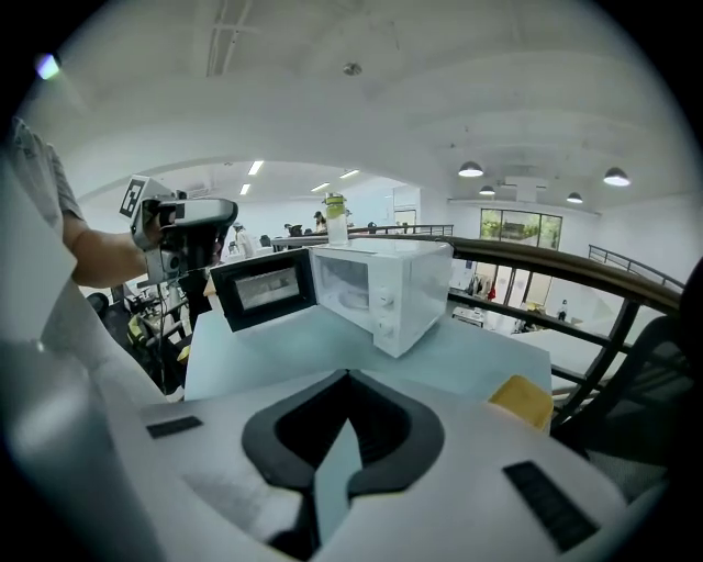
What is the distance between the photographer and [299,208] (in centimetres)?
605.8

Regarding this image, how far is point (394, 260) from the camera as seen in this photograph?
0.301m

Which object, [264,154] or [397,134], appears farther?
[397,134]

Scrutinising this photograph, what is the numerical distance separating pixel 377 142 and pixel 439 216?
164.69 inches

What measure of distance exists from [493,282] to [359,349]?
8636 millimetres

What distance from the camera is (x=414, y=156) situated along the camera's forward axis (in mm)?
3520

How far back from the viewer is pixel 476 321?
5253mm

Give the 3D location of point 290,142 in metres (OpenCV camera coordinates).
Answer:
(-0.881, -2.080, 1.904)

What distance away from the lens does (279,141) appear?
180.2 centimetres

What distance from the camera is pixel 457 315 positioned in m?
5.344

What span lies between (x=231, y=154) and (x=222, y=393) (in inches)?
99.57

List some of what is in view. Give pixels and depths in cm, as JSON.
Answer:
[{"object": "microwave", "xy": [386, 287], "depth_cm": 33.5}]

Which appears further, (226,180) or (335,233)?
(226,180)

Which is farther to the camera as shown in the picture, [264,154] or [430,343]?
[264,154]

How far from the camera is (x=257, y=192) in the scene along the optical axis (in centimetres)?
495.4

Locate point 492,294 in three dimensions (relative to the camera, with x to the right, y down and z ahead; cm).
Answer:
(646.2, 46.9, 621.9)

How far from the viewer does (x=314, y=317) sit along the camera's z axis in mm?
613

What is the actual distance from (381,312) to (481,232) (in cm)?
806.0
